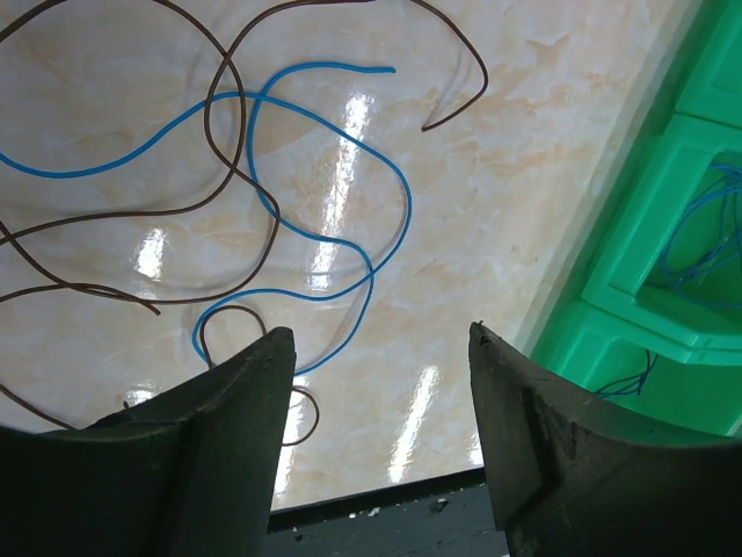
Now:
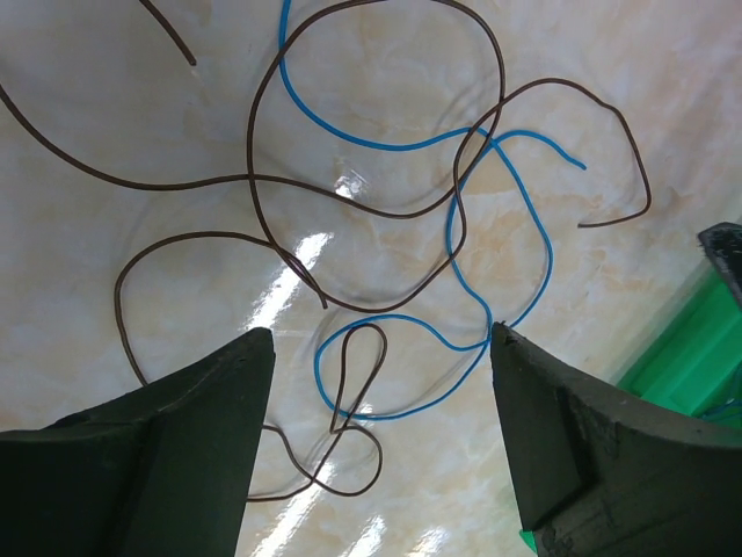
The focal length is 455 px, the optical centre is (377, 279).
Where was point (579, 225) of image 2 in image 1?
[423, 129]
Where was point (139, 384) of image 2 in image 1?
[48, 418]
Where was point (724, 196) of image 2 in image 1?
[615, 19]
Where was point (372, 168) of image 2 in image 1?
[142, 174]
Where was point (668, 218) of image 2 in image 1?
[544, 74]
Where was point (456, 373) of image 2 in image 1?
[356, 311]
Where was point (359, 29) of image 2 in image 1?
[36, 56]
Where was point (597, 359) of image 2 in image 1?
[528, 244]
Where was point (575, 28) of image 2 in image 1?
out of view
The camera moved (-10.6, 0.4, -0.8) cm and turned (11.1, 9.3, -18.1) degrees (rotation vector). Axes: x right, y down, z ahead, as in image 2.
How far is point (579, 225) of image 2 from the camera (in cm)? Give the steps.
Match in image 1: (423, 129)
Lens distortion: small
Without the rotation = (423, 129) rotated by (-11.1, -9.3, 18.1) degrees = (378, 231)
Parallax in x = 378 − 579 = -201 px
Pixels from centre = 378 − 377 = 1 px
Depth = (focal length × move right − pixels from centre × move ahead) / parallax = (455 × (-10.6) − 1 × (-0.8)) / (-201) = (-4823 − (-0.8)) / (-201) = -4822.2 / (-201) = 24.0 cm
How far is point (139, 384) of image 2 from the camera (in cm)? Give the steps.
Match in image 1: (48, 418)
Lens distortion: small
Without the rotation = (48, 418) rotated by (-11.1, -9.3, 18.1) degrees = (-159, 399)
Parallax in x = -159 − 139 = -298 px
Pixels from centre = -159 − 377 = -536 px
Depth = (focal length × move right − pixels from centre × move ahead) / parallax = (455 × (-10.6) − (-536) × (-0.8)) / (-298) = (-4823 − 428.8) / (-298) = -5251.8 / (-298) = 17.6 cm
